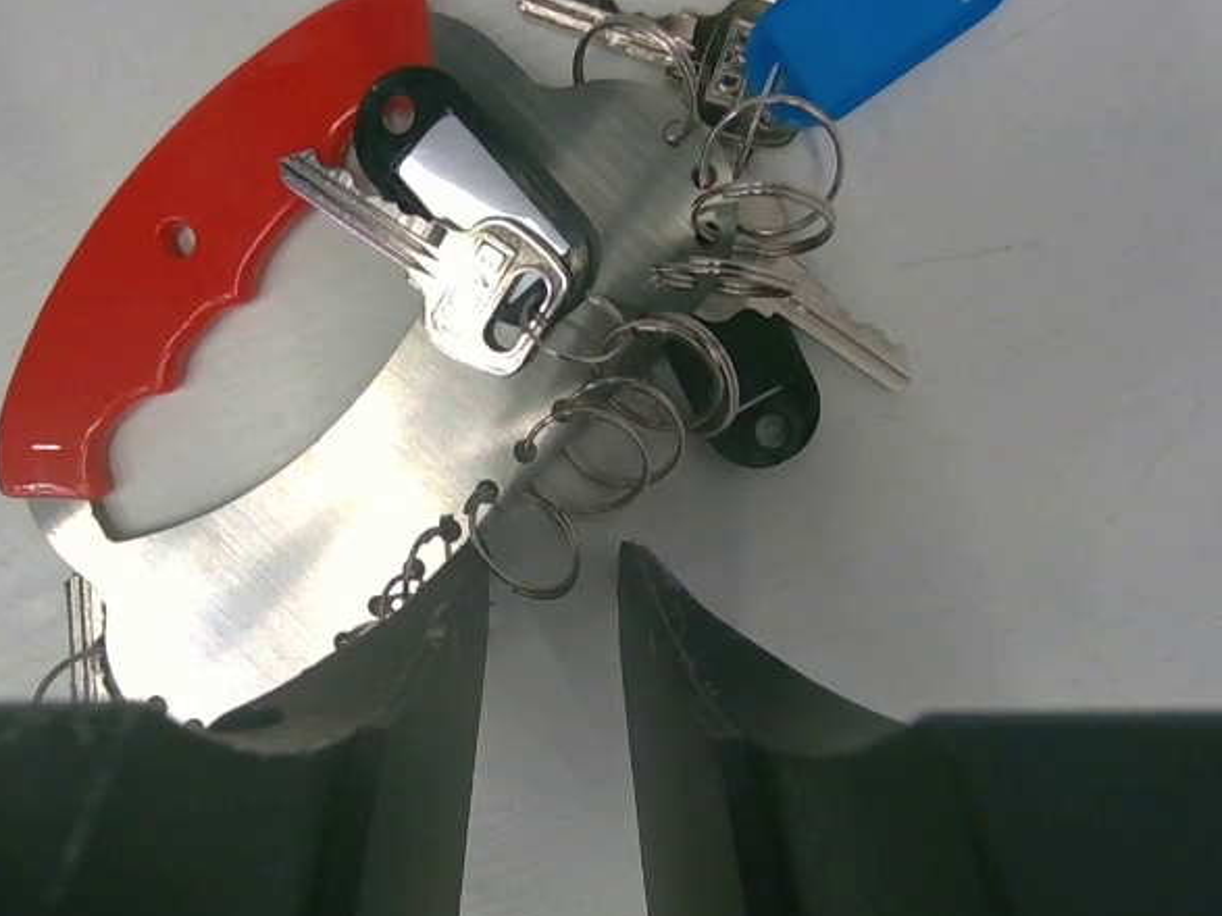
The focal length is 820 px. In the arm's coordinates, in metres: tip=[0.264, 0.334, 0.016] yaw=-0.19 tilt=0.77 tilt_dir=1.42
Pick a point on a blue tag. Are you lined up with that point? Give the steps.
Blue tag: pixel (858, 23)
Going straight down, the gripper lands at: (551, 562)
Error right in the image ≈ 0.054 m
Error up in the image ≈ 0.096 m
Image right, in the arm's axes = (cos(yaw), sin(yaw)) = (cos(-0.19), sin(-0.19)) = (0.982, -0.189)
Image up, in the arm's axes = (-sin(yaw), cos(yaw)) = (0.189, 0.982)
Move = error right × image right + error up × image up = 0.054 × (0.982, -0.189) + 0.096 × (0.189, 0.982) = (0.071, 0.084) m
Target = tip + move = (0.264, 0.334) + (0.071, 0.084) = (0.335, 0.418) m
Distance to move = √(0.071² + 0.084²) = 0.110 m
Lined up (within 0.02 m)? 0.110 ≥ 0.02, so no
